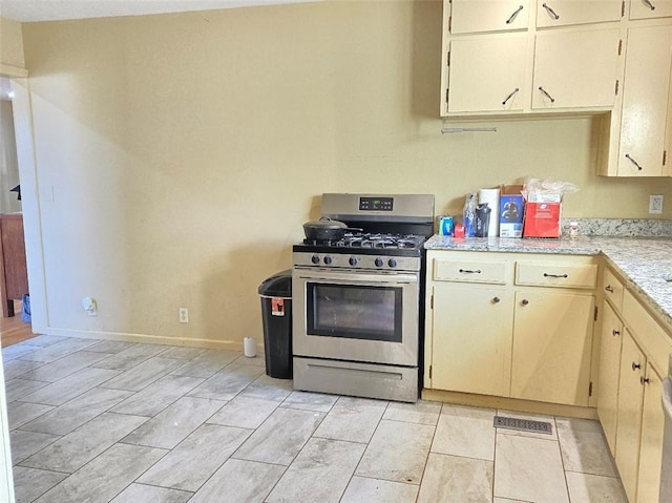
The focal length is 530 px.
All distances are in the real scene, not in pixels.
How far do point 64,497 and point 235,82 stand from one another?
8.96 ft

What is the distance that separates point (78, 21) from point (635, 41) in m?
3.78

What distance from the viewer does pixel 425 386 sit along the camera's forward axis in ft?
10.0

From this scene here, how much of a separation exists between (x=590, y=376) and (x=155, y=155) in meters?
3.25

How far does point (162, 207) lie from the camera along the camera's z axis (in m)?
4.05

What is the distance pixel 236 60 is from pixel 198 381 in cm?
220

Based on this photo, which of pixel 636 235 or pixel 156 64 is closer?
pixel 636 235

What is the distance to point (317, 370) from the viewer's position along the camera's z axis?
3191 millimetres

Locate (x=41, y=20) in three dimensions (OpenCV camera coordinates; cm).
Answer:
(-225, -177, 408)

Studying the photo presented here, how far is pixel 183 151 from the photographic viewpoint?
3.94 m

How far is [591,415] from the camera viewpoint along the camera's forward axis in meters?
2.84

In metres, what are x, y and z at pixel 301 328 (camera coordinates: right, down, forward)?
(-0.20, 0.46, 3.19)

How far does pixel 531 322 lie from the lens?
9.31ft

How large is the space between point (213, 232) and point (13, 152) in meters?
4.64

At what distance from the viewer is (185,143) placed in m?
3.93

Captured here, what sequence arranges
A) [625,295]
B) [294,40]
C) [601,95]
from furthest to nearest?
1. [294,40]
2. [601,95]
3. [625,295]

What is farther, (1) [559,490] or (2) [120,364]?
(2) [120,364]

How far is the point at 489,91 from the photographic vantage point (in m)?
3.00

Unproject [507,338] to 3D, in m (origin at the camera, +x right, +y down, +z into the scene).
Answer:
(0.93, 0.47, 2.89)

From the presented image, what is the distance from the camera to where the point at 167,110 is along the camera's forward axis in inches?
155

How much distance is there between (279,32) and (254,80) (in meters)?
0.36

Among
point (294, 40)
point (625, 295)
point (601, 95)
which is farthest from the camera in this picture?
point (294, 40)
